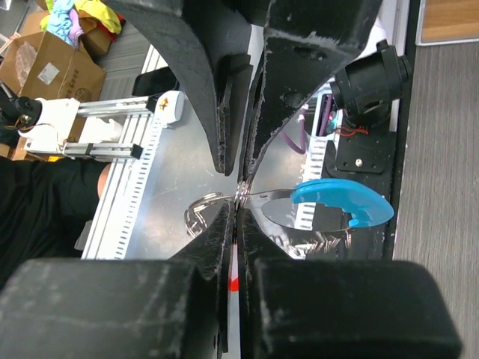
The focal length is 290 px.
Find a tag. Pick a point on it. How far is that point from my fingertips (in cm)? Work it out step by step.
Where the fingertips would meet: pixel (235, 214), depth ≈ 14.9 cm
Tag: pixel (50, 71), depth ≈ 184.9 cm
Ahead = object depth - fingertip depth = 184.9 - 14.9 = 170.0 cm
Right of the fingertips ≈ -121.1 cm
Down from the fingertips ≈ -70.6 cm
Total distance = sqrt(ahead^2 + right^2 + down^2) = sqrt(170.0^2 + (-121.1)^2 + (-70.6)^2) = 220.3 cm
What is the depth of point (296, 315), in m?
0.03
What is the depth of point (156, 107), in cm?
64.2
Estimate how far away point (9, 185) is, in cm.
77.7
